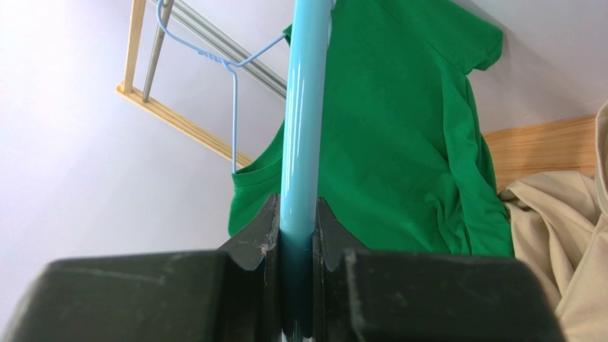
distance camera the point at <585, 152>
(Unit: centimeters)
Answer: 44.2 centimeters
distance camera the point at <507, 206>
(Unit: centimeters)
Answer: 39.5 centimeters
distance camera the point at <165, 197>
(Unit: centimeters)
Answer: 66.4 centimeters
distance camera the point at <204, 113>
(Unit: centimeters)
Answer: 72.0 centimeters
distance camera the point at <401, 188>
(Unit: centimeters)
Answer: 43.8 centimeters
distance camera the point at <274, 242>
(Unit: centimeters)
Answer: 9.2 centimeters
